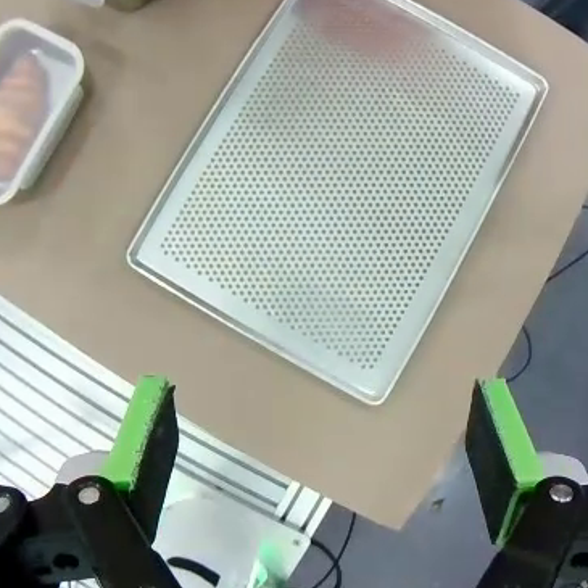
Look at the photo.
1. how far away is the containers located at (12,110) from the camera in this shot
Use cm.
Approximately 57.4 cm.
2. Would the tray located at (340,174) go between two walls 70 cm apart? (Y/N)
Y.
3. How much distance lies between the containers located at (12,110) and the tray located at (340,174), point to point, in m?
Approximately 0.371 m.
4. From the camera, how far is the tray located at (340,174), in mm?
Approximately 610 mm.
